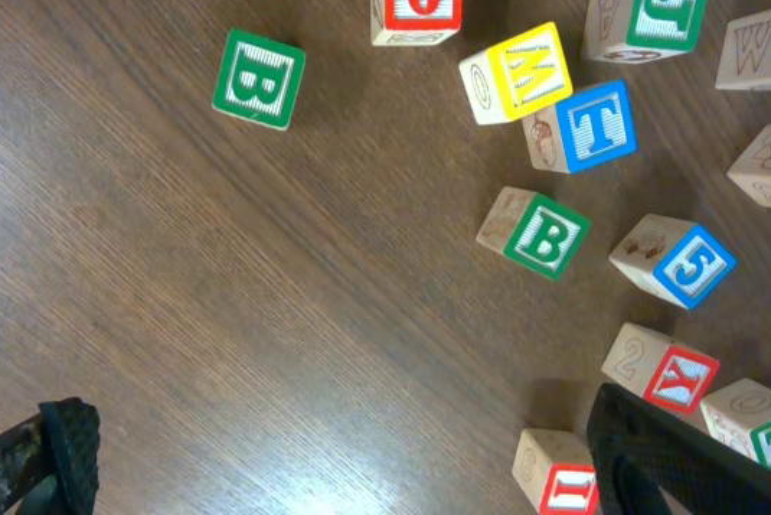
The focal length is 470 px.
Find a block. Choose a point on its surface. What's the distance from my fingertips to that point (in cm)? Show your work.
Where the fingertips would meet: at (324, 422), depth ≈ 9.5 cm
Block: at (263, 65), depth ≈ 17.8 cm
Forward = object depth − fingertip depth = 17.8 − 9.5 = 8.3 cm
Right of the fingertips ≈ -2.4 cm
Down from the fingertips ≈ -10.6 cm
Distance = √(forward² + right² + down²) = √(8.3² + (-2.4)² + (-10.6)²) = 13.7 cm
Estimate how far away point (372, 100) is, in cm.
21.3
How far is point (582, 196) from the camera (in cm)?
23.1
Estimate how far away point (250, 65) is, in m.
0.177
